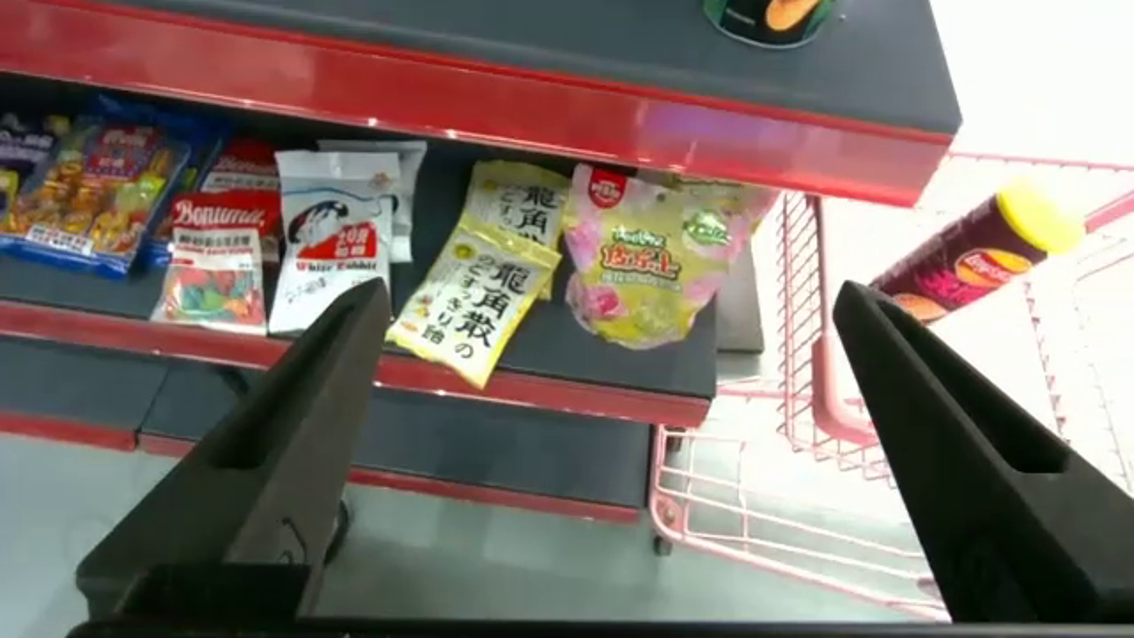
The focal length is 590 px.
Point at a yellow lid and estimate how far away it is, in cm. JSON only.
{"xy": [1040, 217], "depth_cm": 43.0}
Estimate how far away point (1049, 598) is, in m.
0.07
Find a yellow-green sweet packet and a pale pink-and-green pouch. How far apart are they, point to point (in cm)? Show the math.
Yellow-green sweet packet: pixel (473, 291), depth ≈ 67.0 cm
Pale pink-and-green pouch: pixel (647, 266), depth ≈ 58.3 cm
Gap in the image plane ≈ 18.8 cm
Depth gap = 67.0 − 58.3 = 8.7 cm
Distance = √(gap in the image plane² + depth gap²) = √(18.8² + 8.7²) = 20.7 cm
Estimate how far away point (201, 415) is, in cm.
100.9
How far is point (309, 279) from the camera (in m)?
0.66
